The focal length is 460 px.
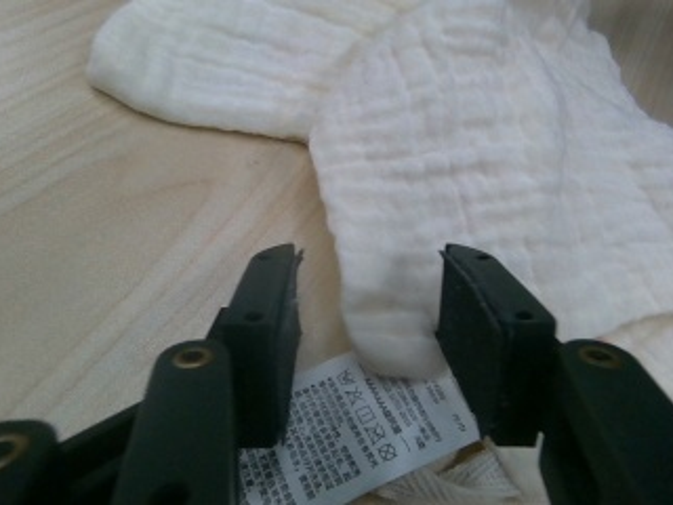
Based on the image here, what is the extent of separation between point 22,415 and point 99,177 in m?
0.06

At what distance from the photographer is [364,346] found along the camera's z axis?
9.4cm

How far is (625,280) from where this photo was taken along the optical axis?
0.14 metres

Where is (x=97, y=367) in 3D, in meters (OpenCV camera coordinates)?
(-0.051, 0.025, 0.096)

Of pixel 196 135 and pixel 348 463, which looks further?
pixel 196 135

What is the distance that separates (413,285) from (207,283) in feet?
0.17

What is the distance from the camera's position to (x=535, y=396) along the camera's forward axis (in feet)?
0.22

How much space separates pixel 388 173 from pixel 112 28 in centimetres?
10.6

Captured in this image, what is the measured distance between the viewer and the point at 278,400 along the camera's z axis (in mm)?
73

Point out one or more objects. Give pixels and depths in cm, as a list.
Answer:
- care label [358, 411]: 10.3 cm

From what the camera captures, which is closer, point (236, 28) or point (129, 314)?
point (129, 314)

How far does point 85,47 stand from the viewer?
141 mm

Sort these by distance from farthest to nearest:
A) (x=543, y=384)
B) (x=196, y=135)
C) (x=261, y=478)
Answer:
(x=196, y=135) > (x=261, y=478) > (x=543, y=384)

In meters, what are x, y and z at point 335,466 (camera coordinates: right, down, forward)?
(0.000, 0.045, 0.096)

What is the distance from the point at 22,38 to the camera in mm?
136

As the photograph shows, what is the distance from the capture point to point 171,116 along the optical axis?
0.438ft

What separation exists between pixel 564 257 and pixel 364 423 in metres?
0.07

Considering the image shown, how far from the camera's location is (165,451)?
0.169ft
